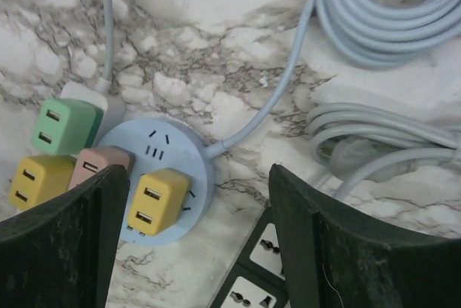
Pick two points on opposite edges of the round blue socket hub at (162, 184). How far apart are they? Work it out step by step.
True size ≈ 10.2 cm
Edges: (146, 118), (176, 239)
Size in the image = √((176 - 146)² + (239 - 118)²) = 125 px
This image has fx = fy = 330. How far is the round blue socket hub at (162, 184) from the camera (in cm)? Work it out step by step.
Depth = focal length · true size / size in the image = 330 · 10.2 / 125 = 26.9 cm
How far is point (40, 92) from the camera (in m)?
0.328
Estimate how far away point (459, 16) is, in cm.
20.9
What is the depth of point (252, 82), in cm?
28.1
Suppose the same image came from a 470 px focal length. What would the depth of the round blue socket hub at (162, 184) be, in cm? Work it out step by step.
Depth = focal length · true size / size in the image = 470 · 10.2 / 125 = 38.4 cm
